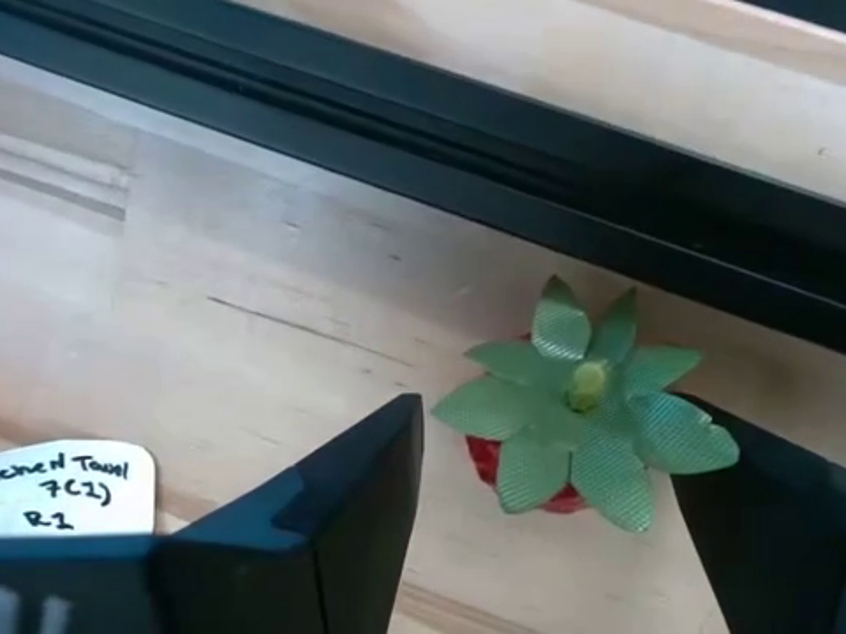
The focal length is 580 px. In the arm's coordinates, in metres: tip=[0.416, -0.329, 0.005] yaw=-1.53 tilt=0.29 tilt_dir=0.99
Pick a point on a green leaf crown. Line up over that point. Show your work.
Green leaf crown: at (575, 423)
Where the gripper would land: (553, 416)
Gap right in the image ~ 0.006 m
Gap up in the image ~ 0.008 m
Image right, in the arm's axes = (cos(yaw), sin(yaw)) = (cos(-1.53), sin(-1.53)) = (0.041, -0.999)
Image up, in the arm's axes = (-sin(yaw), cos(yaw)) = (0.999, 0.041)
Move = gap right * image right + gap up * image up = 0.006 * (0.041, -0.999) + 0.008 * (0.999, 0.041) = (0.008, -0.006) m
New position = tip + move = (0.416, -0.329) + (0.008, -0.006) = (0.424, -0.335) m
Distance to move = sqrt(0.008**2 + (-0.006)**2) = 0.010 m
Already lined up (within 0.02 m)? 0.010 < 0.02, so yes
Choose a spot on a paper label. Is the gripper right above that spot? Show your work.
Paper label: at (44, 485)
Where the gripper would land: (553, 416)
Gap right in the image ~ -0.126 m
Gap up in the image ~ -0.029 m
Image right, in the arm's axes = (cos(yaw), sin(yaw)) = (cos(-1.53), sin(-1.53)) = (0.041, -0.999)
Image up, in the arm's axes = (-sin(yaw), cos(yaw)) = (0.999, 0.041)
Move = gap right * image right + gap up * image up = -0.126 * (0.041, -0.999) + (-0.029) * (0.999, 0.041) = (-0.034, 0.125) m
New position = tip + move = (0.416, -0.329) + (-0.034, 0.125) = (0.382, -0.204) m
Distance to move = sqrt((-0.034)**2 + 0.125**2) = 0.130 m
Lined up (within 0.02 m)? 0.130 >= 0.02, so no
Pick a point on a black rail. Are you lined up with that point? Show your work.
Black rail: at (630, 194)
Where the gripper would land: (553, 416)
Gap right in the image ~ 0.013 m
Gap up in the image ~ 0.042 m
Image right, in the arm's axes = (cos(yaw), sin(yaw)) = (cos(-1.53), sin(-1.53)) = (0.041, -0.999)
Image up, in the arm's axes = (-sin(yaw), cos(yaw)) = (0.999, 0.041)
Move = gap right * image right + gap up * image up = 0.013 * (0.041, -0.999) + 0.042 * (0.999, 0.041) = (0.042, -0.011) m
New position = tip + move = (0.416, -0.329) + (0.042, -0.011) = (0.458, -0.340) m
Distance to move = sqrt(0.042**2 + (-0.011)**2) = 0.043 m
Lined up (within 0.02 m)? 0.043 >= 0.02, so no
